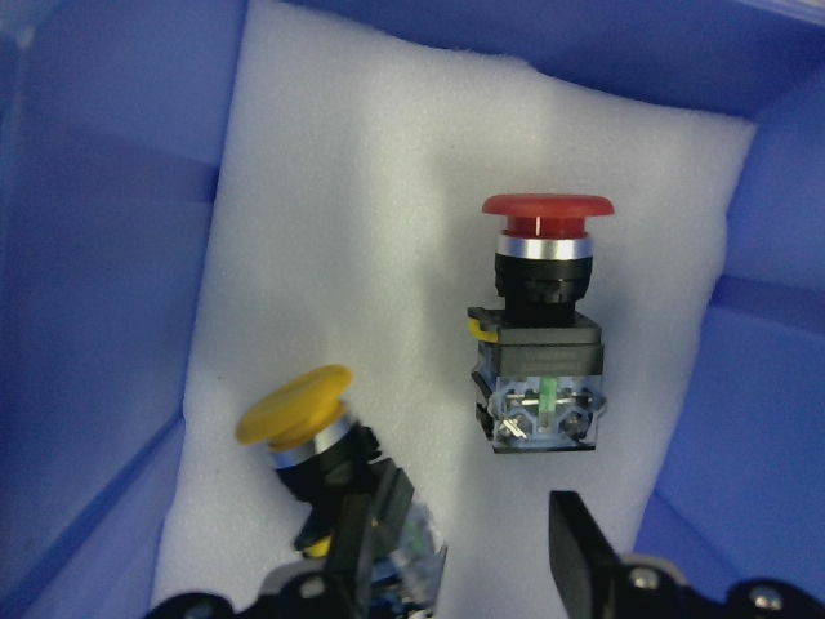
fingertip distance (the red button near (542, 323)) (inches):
3
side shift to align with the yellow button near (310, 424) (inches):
left: 2
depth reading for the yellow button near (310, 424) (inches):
8
